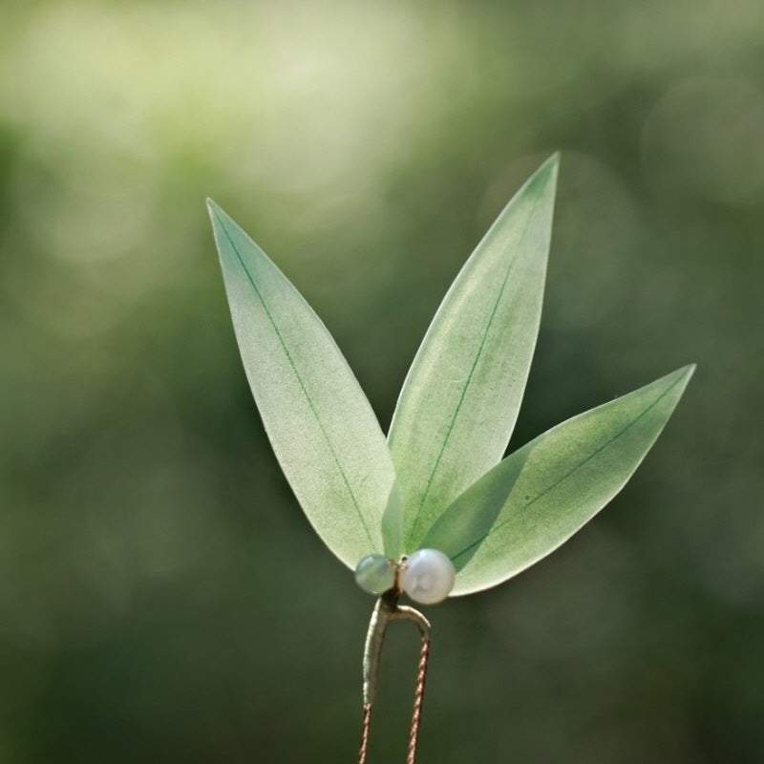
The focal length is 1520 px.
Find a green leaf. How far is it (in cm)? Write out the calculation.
Location: (475, 361)
Opposite edges: (406, 547), (555, 155)
Size in the image = sqrt((555 - 406)^2 + (547 - 155)^2) = 419 px
Real size ≈ 5.7 cm
Distance from the camera = focal length * real size / size in the image = 1520 * 5.7 / 419 = 20.7 cm
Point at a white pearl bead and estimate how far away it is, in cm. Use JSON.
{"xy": [428, 576], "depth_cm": 19.5}
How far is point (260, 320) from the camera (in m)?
0.20
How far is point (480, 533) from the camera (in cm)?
20.5
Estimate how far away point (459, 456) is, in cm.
20.6
